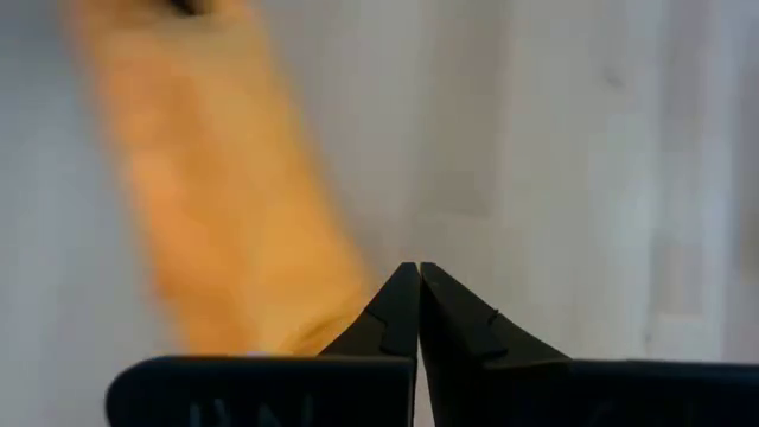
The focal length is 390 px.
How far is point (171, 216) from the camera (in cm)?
18.5
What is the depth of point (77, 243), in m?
0.180
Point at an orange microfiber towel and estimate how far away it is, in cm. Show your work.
Location: (262, 280)
Opposite edges: (134, 202), (300, 131)
Size in the image = sqrt((300 - 134)^2 + (202 - 131)^2) = 181 px
Real size ≈ 8.7 cm
Depth = focal length * real size / size in the image = 390 * 8.7 / 181 = 18.7 cm
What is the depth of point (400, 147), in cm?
19.8
